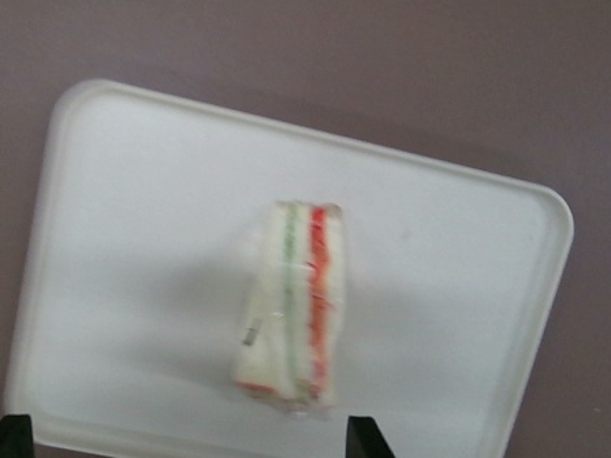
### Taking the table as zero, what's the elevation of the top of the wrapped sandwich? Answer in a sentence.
Measured up from the table, the highest point of the wrapped sandwich is at 9.9cm.

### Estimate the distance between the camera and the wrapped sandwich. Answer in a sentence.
The wrapped sandwich is at a depth of 32.4cm.

